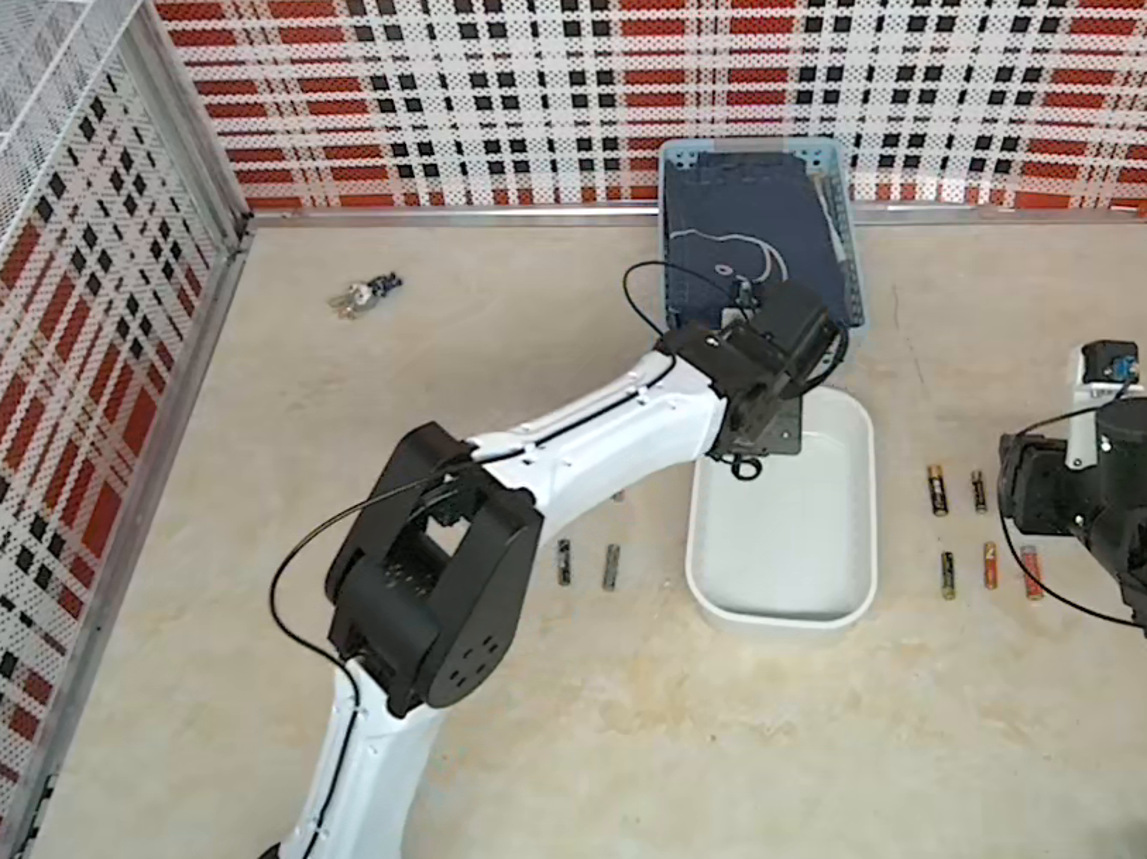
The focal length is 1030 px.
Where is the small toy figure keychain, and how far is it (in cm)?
(349, 302), 113.0 cm
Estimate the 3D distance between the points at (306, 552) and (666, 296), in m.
0.597
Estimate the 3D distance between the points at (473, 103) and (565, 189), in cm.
16.1
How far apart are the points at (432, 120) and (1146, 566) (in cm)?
89.0
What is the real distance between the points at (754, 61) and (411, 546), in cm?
73.2
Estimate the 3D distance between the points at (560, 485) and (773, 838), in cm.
42.7
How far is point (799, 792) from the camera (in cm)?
84.1
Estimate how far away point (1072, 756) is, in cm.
84.3
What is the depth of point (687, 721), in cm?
86.6
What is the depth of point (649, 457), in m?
0.634
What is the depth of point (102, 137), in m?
1.027
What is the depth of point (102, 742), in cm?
86.3
